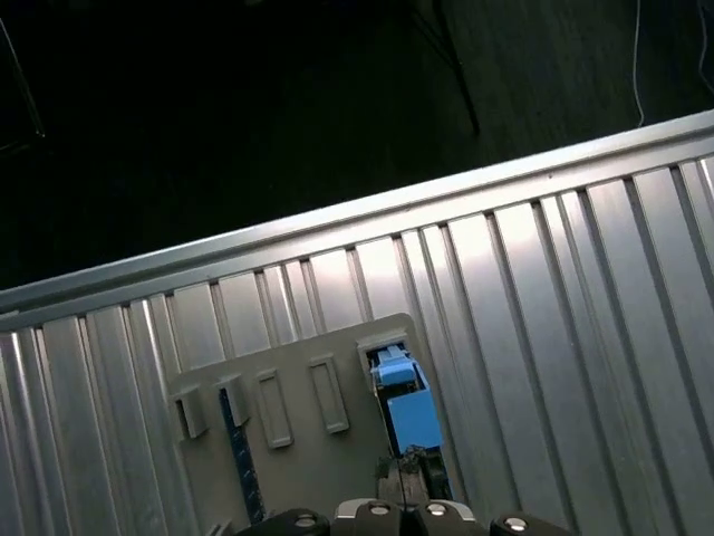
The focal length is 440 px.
1. Any idea how far the plate @ x=292, y=417 is from the point at x=539, y=307?
21.9 cm
2. Tell me how far into the scene the plate @ x=292, y=417 sits, measured from the camera.
35.1 cm
3. How far back from the lens is the point at x=386, y=109?
114.4 cm
4. How far does the camera sit from the point at x=119, y=170?
117.3 cm
5. Tell me how far it is between the point at x=569, y=309 and the point at x=119, y=170.
118.7 cm
